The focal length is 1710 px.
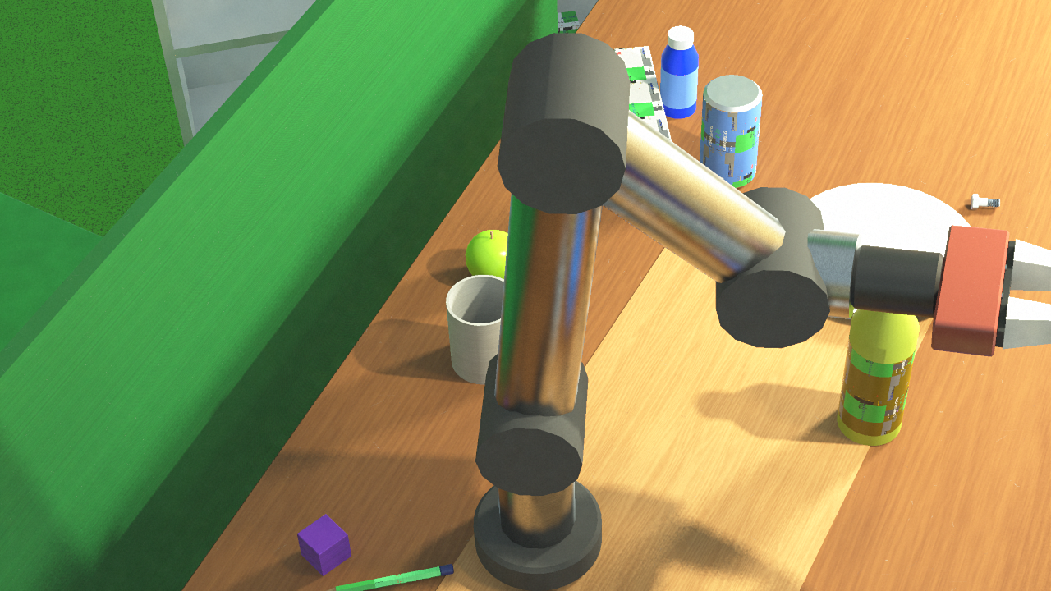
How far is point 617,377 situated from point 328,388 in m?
0.30

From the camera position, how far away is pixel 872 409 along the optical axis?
1666mm

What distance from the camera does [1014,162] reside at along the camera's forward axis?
200.1cm

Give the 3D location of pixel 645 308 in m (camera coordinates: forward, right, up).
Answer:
(1.850, 0.130, -0.014)

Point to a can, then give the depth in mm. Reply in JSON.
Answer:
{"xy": [731, 128], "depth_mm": 1914}

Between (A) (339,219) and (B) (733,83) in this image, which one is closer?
(B) (733,83)

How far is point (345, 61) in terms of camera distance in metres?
2.03

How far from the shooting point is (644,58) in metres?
2.11

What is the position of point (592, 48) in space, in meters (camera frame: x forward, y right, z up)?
(1.263, 0.049, 0.183)

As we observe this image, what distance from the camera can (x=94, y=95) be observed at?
3.55m

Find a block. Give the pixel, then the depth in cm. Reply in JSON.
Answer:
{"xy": [324, 544], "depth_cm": 160.0}

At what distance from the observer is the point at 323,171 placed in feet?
6.76

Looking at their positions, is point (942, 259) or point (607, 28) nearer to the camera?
point (942, 259)

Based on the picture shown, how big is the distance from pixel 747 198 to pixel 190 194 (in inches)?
26.36

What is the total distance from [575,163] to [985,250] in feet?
1.26

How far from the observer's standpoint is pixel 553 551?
62.33 inches

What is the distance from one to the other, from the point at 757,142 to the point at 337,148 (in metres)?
0.51

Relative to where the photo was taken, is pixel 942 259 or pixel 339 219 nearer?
pixel 942 259

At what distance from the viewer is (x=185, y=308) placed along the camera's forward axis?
1842 mm
